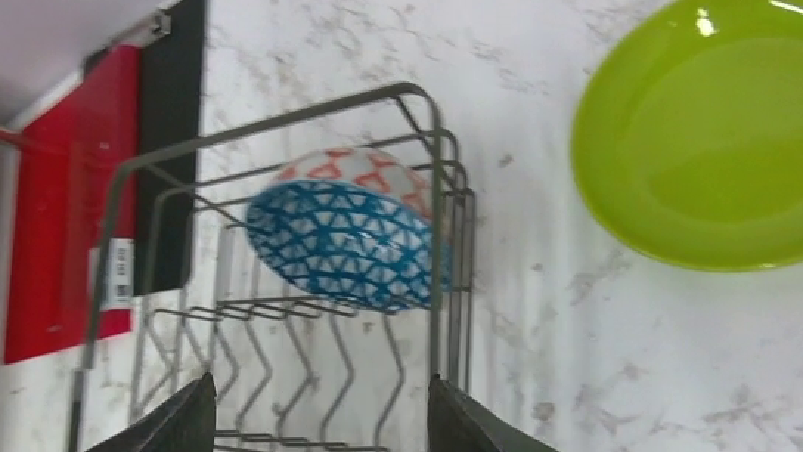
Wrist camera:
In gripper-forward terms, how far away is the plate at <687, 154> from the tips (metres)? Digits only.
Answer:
0.172
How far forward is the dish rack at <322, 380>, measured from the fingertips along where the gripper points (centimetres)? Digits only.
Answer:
14.9
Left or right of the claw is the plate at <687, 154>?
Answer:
right
